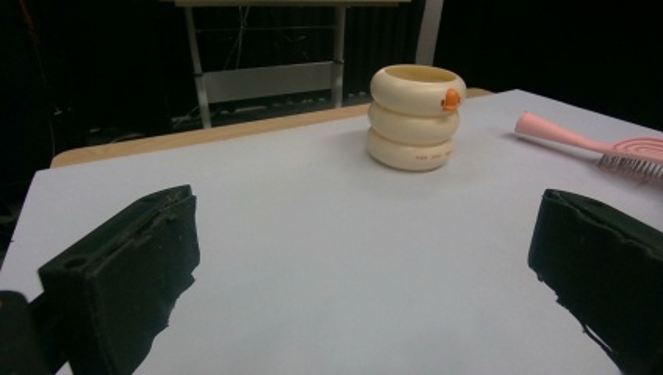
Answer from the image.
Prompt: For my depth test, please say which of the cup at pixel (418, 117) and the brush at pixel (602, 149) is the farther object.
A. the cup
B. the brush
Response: B.

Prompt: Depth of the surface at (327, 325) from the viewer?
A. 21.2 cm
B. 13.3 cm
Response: A.

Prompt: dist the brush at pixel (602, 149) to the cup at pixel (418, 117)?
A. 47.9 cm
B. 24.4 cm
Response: B.

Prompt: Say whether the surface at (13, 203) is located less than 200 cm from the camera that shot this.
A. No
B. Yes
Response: B.

